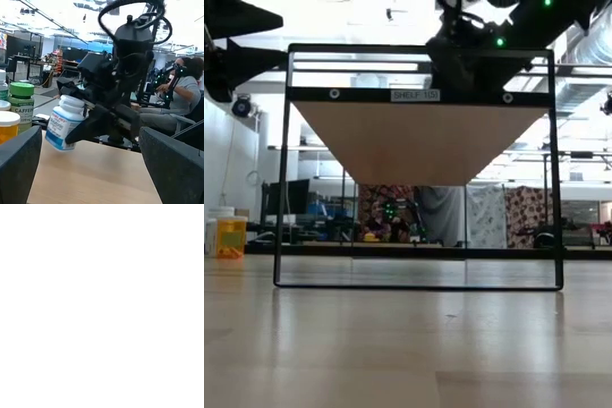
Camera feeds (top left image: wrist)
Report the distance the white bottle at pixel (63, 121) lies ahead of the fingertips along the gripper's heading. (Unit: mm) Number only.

164

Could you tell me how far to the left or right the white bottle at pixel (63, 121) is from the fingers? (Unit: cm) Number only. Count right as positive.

-3.2

